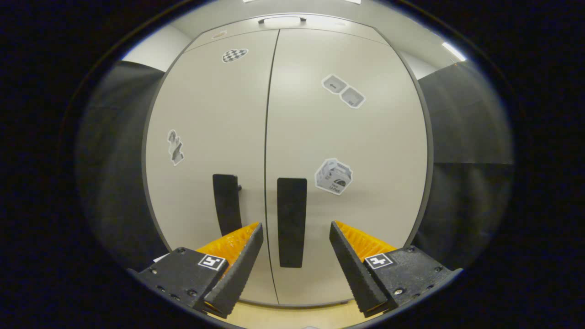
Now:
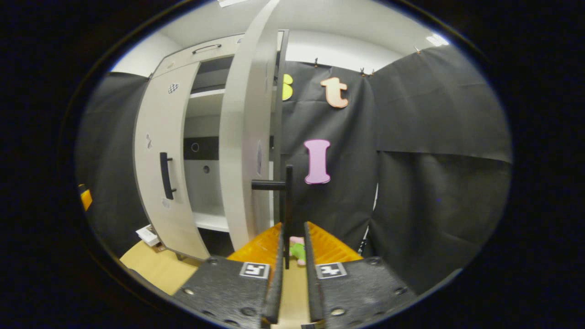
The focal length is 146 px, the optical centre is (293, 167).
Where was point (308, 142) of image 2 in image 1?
hidden
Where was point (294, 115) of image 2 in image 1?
hidden
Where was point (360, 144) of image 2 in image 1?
hidden
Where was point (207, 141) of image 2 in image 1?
hidden
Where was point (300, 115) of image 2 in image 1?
hidden
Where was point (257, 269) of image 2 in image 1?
on the gripper
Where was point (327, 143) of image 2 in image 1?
hidden
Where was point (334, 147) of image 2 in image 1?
hidden
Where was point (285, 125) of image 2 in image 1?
hidden
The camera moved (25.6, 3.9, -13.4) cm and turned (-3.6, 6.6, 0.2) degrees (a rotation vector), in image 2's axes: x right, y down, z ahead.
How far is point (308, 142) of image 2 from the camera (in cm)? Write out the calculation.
In image 1: hidden, so can't triangulate
Depth ≈ 93.1 cm
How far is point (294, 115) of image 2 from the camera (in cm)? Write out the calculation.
In image 1: hidden, so can't triangulate
Depth ≈ 90.4 cm
